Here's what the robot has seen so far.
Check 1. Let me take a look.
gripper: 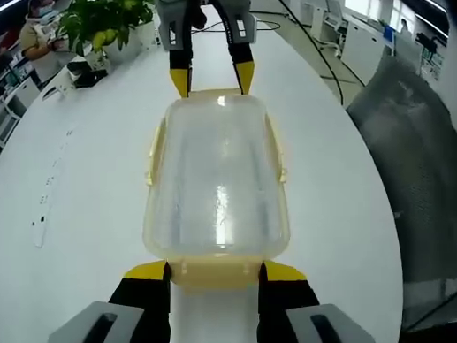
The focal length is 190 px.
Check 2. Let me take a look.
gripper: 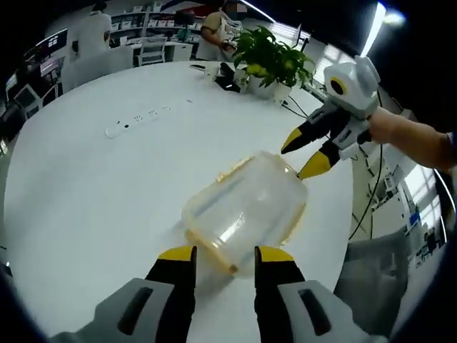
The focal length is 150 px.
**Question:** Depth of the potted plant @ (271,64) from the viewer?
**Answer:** 447 mm.

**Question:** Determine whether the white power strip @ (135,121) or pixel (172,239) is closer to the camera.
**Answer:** Pixel (172,239).

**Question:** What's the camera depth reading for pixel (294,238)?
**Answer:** 240 mm.

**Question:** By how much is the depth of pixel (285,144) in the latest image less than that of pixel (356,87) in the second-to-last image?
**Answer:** 1611 mm.

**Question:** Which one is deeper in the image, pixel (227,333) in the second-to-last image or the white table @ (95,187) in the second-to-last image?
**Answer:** The white table @ (95,187) in the second-to-last image.

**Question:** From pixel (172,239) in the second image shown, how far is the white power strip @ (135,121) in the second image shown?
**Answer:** 288 mm.

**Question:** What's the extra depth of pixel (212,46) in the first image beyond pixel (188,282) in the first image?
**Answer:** 374 mm.

